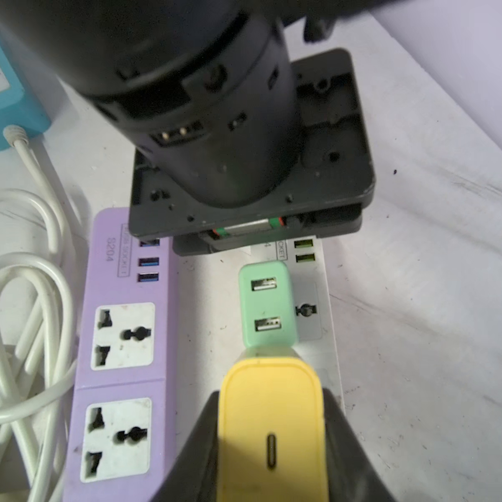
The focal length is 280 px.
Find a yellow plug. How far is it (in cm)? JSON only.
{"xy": [270, 448], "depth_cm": 7.3}
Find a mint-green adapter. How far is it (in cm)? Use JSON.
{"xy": [265, 304], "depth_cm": 13.7}
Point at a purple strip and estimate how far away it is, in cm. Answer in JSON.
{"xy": [124, 339], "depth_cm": 16.5}
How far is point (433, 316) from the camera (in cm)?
22.6
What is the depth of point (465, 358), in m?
0.219
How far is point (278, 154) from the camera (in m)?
0.098
